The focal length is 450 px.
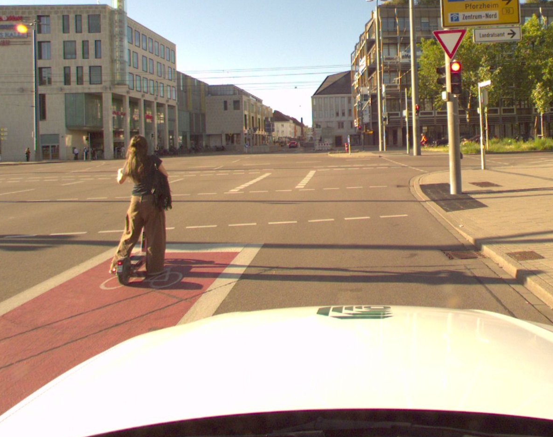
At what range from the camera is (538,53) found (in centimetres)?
5009

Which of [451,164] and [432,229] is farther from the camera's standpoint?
[451,164]

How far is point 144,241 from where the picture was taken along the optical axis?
5902 millimetres

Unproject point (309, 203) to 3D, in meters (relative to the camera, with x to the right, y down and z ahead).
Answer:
(0.83, -0.33, 10.37)

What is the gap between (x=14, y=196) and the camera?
1449cm

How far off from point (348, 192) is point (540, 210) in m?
5.18

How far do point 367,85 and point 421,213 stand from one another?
203ft

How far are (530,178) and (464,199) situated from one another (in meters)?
4.80

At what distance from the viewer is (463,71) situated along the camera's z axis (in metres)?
57.9

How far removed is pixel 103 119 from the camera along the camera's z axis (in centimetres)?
6468

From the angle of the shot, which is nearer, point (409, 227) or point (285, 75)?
point (409, 227)

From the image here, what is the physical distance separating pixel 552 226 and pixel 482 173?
379 inches

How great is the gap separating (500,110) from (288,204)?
62.0 metres

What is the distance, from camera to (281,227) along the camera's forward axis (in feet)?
25.7

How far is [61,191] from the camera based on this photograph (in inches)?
598

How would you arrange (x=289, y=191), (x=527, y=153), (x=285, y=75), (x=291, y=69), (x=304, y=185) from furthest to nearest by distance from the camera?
(x=285, y=75), (x=291, y=69), (x=527, y=153), (x=304, y=185), (x=289, y=191)

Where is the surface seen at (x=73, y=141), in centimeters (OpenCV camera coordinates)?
(-2777, -1102, 6799)

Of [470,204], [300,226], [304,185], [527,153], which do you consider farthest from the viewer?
[527,153]

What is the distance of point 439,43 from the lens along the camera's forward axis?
33.5 ft

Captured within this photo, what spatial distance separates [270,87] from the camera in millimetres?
36138

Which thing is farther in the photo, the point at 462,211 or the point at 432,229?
the point at 462,211

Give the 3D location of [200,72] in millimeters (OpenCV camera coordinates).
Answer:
(-5471, -10743, 33716)

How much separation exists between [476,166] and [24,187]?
17973mm
